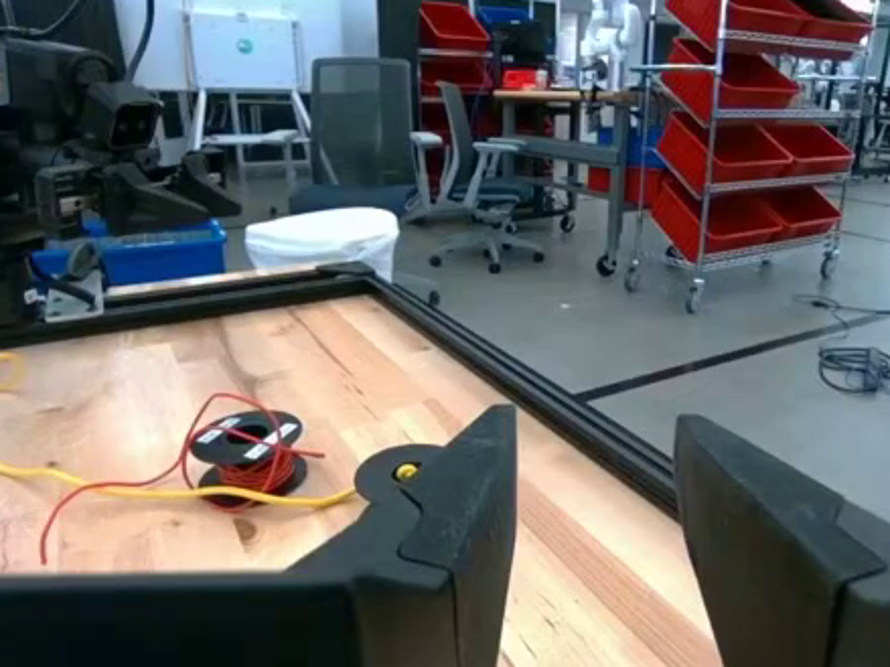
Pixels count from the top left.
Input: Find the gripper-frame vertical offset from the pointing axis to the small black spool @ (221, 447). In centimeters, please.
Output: down 15.7
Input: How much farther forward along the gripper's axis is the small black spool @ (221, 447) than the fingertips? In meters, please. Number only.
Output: 0.258
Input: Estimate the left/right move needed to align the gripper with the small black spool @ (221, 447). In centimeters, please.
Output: left 20.8
